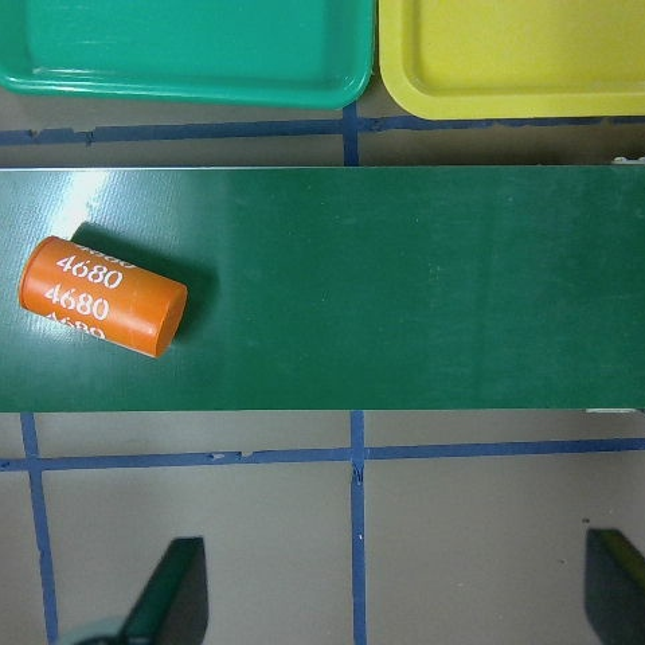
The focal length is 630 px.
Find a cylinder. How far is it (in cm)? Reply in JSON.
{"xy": [93, 292], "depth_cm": 35.3}
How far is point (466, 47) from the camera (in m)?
0.42
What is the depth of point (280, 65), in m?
0.42
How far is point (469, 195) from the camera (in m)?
0.37
